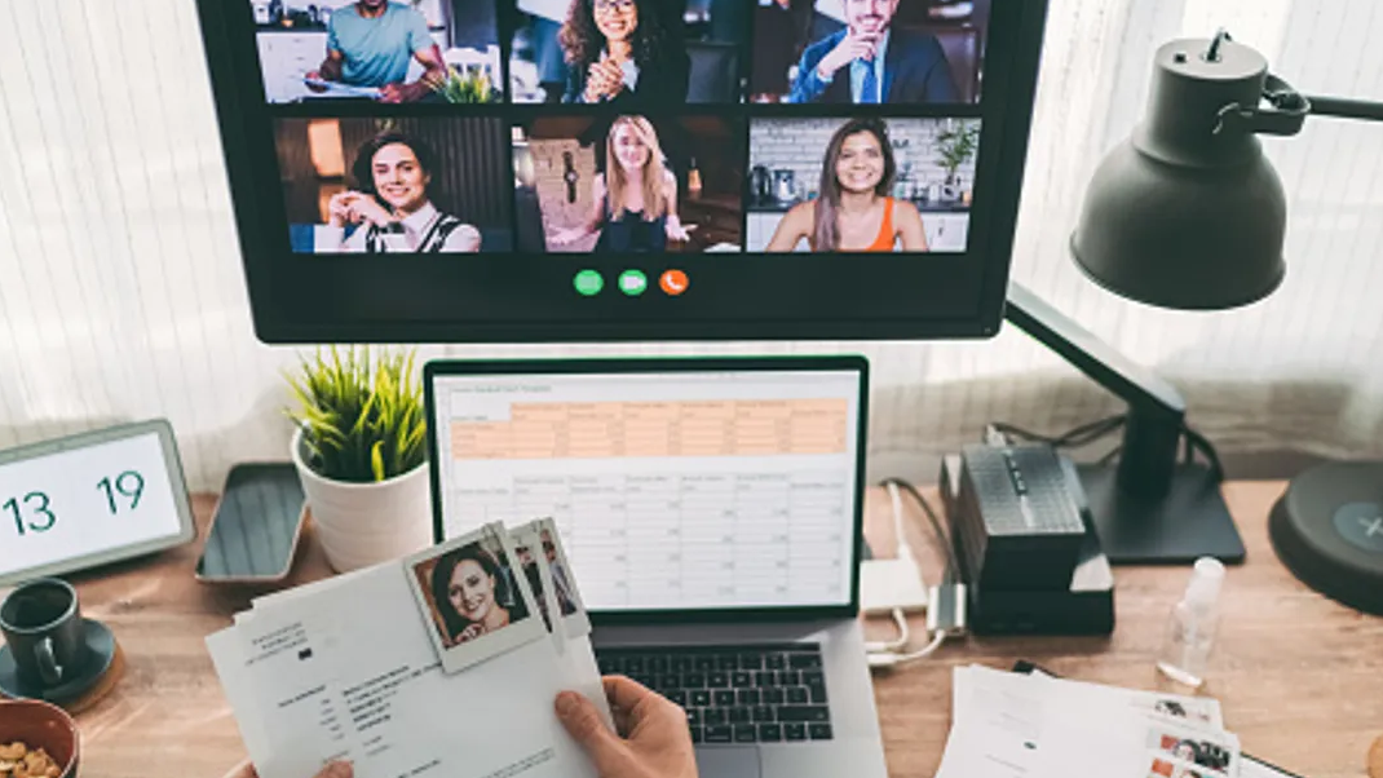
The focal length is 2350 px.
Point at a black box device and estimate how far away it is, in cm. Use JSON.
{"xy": [1026, 542], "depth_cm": 161.6}
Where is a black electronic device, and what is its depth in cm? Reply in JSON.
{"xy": [1029, 602], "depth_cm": 163.9}
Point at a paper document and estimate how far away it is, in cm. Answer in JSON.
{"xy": [415, 703], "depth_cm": 140.6}
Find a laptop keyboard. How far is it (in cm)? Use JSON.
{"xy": [734, 688], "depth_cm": 158.2}
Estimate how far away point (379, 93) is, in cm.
142.2
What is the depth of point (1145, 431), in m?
1.74
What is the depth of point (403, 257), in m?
1.48
